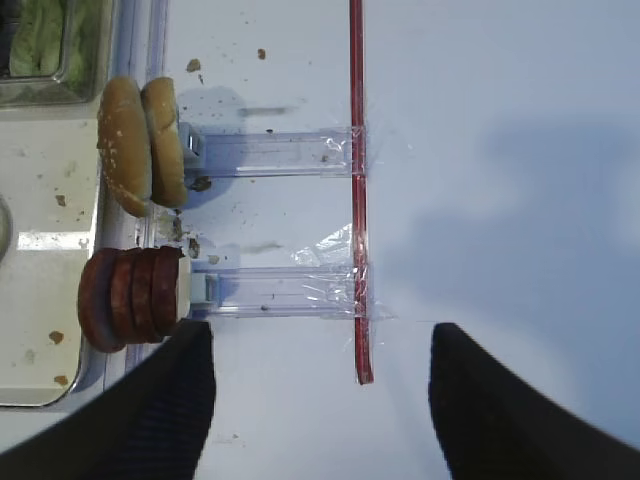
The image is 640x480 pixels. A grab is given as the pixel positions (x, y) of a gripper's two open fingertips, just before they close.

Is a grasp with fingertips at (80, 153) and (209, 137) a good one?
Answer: Yes

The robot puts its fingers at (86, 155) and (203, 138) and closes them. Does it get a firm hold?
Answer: Yes

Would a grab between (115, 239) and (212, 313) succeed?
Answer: Yes

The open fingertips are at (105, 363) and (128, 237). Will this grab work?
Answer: Yes

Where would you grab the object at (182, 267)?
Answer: [[119, 233], [180, 338]]

